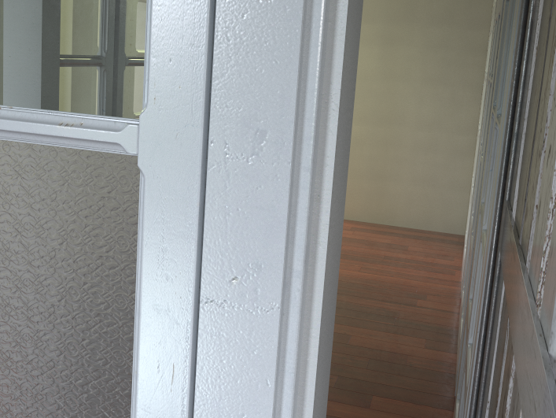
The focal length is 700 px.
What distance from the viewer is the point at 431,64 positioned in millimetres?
6796

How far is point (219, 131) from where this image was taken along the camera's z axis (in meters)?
0.74

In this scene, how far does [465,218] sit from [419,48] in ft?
5.77

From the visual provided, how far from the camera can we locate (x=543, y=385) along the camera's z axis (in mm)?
740

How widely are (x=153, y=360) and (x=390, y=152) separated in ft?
21.1

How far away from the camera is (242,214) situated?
75cm

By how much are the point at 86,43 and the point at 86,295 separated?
302mm

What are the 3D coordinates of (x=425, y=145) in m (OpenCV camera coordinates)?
(1.48, -0.64, 6.97)

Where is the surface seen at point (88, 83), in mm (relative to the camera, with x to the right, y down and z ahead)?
(-219, -146, 799)

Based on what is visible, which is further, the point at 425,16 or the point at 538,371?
the point at 425,16

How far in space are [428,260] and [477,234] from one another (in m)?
3.10

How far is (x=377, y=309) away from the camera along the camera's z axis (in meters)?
4.83

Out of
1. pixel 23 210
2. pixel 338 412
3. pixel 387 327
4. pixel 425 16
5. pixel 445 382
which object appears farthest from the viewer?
pixel 425 16

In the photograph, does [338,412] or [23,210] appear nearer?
[23,210]

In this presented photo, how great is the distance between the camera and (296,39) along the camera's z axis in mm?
698

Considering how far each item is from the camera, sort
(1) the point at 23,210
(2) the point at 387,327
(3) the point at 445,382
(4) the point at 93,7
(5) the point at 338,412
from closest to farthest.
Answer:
(4) the point at 93,7, (1) the point at 23,210, (5) the point at 338,412, (3) the point at 445,382, (2) the point at 387,327

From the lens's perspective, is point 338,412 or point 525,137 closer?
point 525,137

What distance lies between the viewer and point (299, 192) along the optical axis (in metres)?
0.74

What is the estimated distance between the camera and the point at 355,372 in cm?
387

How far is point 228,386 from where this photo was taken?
0.80m

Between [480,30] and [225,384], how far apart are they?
6440mm

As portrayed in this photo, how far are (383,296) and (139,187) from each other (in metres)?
4.44

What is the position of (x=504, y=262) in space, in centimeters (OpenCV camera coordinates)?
(47, 11, 147)
